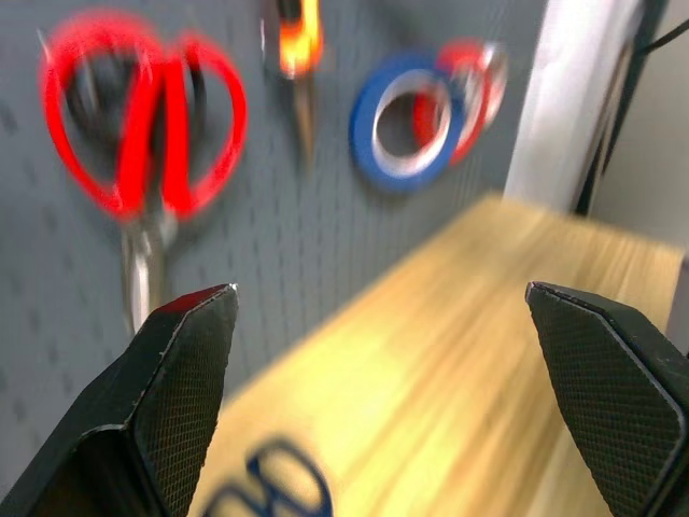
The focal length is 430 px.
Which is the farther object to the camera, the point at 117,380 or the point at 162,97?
the point at 162,97

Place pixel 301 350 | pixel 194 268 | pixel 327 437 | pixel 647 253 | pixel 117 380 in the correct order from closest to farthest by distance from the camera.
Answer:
1. pixel 117 380
2. pixel 194 268
3. pixel 327 437
4. pixel 301 350
5. pixel 647 253

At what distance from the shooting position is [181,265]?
0.269 metres

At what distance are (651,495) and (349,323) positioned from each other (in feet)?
1.237

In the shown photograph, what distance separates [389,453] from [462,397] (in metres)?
0.086

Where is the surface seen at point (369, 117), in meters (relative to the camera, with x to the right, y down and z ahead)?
(0.021, -0.117, 0.347)

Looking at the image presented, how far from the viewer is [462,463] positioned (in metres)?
0.320

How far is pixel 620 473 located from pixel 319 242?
327mm

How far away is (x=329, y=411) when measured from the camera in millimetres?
355

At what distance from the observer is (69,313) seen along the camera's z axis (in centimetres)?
23.1

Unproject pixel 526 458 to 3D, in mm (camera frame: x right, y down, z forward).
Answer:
(142, 153, 324)

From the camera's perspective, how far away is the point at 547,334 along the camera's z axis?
0.096 meters

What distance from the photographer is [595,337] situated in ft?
0.252

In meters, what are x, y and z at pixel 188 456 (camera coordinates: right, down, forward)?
(-0.026, 0.033, 0.071)

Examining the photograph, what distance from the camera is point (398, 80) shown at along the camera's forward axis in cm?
35.2

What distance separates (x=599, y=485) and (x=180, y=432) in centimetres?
7.3

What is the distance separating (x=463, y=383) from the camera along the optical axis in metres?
0.380

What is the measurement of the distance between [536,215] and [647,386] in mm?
633

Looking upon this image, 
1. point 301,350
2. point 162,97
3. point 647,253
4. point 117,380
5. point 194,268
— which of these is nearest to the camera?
point 117,380

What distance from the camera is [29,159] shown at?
0.185 m

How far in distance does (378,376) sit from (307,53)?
0.270 m

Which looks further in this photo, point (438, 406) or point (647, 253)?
point (647, 253)
